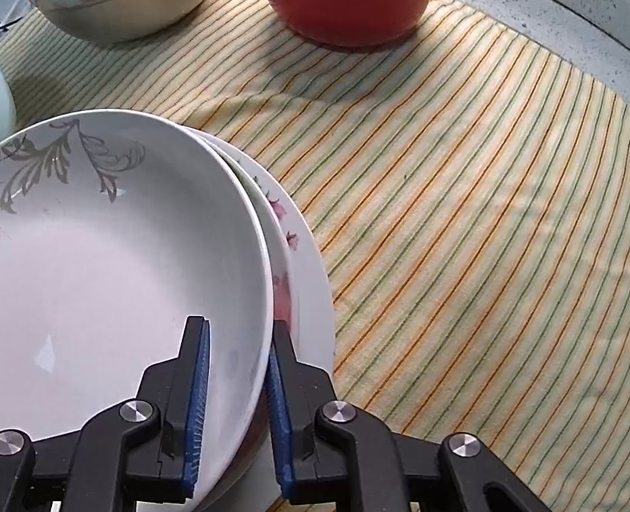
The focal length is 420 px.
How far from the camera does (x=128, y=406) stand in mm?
76

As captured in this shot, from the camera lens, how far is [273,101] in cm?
21.0

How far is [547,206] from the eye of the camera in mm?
187

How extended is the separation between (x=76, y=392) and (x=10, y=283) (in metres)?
0.062

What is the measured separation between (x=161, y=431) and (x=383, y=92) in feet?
0.646

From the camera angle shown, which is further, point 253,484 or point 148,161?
point 148,161

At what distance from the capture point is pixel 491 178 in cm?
19.2

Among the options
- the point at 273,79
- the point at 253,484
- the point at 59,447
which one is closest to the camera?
the point at 59,447

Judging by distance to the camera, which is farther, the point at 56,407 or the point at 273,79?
the point at 273,79

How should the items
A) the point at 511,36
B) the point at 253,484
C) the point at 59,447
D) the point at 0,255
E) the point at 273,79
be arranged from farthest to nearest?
the point at 511,36
the point at 273,79
the point at 0,255
the point at 253,484
the point at 59,447

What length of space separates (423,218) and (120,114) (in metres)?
0.139

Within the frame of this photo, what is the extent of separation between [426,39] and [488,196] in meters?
0.113

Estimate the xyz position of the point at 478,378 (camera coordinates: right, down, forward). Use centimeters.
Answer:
(7.0, 5.1, 16.0)

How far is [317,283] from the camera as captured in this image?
150mm

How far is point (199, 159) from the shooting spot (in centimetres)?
14.1

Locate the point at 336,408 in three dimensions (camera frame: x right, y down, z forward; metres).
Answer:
(0.005, 0.032, 0.084)

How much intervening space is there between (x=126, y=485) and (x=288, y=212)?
0.117 m

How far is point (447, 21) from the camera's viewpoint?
239 mm

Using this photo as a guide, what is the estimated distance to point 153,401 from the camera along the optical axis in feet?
0.266

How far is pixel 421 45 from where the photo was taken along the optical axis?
0.748ft

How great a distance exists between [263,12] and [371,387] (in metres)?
0.233

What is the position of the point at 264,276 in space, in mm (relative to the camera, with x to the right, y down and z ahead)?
(-14, 6, 117)

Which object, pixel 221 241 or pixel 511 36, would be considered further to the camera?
pixel 511 36
